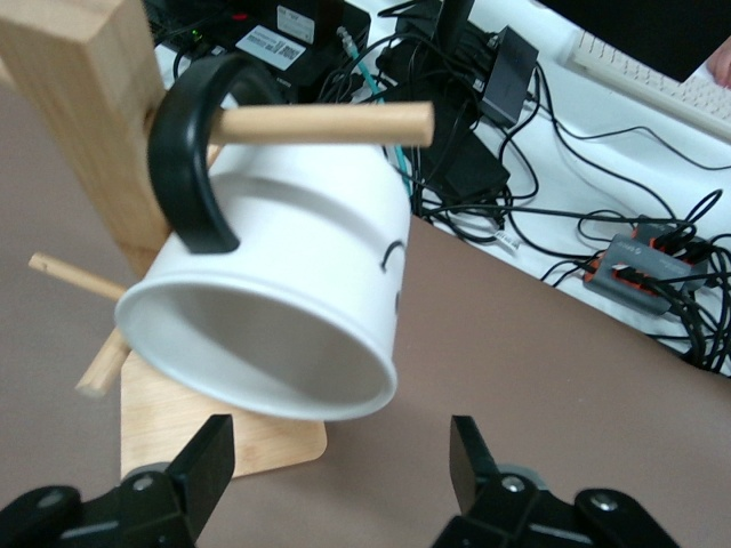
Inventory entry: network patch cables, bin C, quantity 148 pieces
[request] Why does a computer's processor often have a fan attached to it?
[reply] The fan carries heat away so the processor doesn't overheat.
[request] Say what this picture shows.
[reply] It shows a mug hanging on a wooden peg stand, with your gripper below it and cables and electronics in the background.
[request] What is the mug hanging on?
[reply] A wooden peg
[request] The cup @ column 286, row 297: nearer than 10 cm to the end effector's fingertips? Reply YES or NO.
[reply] YES.
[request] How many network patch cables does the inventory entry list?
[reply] The entry lists 148 pieces.
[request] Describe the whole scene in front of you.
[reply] A white mug with a black handle hangs from a peg on a light wooden stand, above a brownish surface. Behind it is a white surface with tangled black cables, dark electronic boxes and part of a keyboard. The two black jaws of your gripper reach in from the bottom edge.
